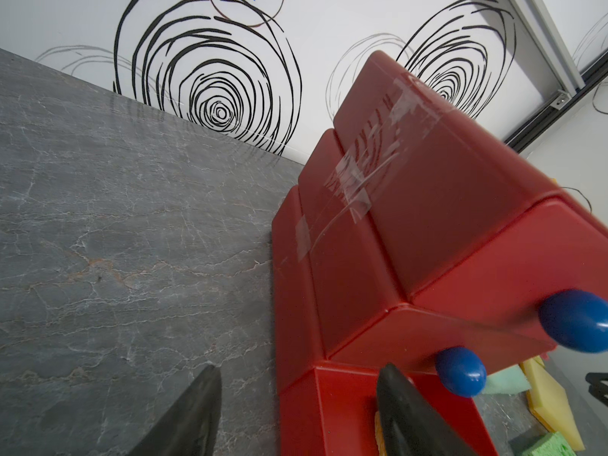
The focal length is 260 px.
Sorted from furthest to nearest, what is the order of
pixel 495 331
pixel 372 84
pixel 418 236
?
pixel 372 84 > pixel 495 331 > pixel 418 236

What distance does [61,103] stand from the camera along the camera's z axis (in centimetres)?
30.1

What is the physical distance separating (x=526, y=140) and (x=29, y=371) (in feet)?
3.32

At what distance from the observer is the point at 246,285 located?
0.900ft

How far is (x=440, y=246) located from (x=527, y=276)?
4.5cm

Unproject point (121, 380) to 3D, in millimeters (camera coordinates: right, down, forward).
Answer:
(-125, 98, 171)

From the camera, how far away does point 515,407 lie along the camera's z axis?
1.306ft

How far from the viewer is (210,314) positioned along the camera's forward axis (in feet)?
0.77

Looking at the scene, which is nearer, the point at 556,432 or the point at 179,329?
the point at 179,329

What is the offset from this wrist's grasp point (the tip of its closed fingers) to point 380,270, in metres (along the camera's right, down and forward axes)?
(0.047, -0.027, 0.058)

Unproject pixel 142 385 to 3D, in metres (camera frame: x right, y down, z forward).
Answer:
(-0.113, 0.103, 0.175)

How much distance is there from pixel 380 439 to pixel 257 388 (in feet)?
0.40

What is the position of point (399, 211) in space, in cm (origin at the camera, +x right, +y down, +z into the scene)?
(5.7, -0.9, 15.3)

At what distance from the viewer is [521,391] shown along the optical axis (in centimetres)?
40.3

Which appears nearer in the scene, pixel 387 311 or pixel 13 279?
pixel 387 311

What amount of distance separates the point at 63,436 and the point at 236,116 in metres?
0.47

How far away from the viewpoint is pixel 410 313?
14.0 centimetres

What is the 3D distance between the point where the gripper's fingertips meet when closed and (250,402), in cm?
14.2

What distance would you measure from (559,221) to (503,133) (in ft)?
2.75

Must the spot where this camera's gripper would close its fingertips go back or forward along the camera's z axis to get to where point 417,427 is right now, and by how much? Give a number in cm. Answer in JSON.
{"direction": "back", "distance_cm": 3.0}

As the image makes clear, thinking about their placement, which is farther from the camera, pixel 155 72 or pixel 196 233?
pixel 155 72

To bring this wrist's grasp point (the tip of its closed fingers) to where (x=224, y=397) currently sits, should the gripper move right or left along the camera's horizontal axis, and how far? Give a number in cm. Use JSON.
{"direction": "left", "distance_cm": 6.0}

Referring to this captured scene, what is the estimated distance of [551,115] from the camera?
683 mm

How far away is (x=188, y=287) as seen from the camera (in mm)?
239

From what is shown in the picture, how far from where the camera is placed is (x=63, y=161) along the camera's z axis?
0.831 feet

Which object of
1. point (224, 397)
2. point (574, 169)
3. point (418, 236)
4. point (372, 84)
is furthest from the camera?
point (574, 169)

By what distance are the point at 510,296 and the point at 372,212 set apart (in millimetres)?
86
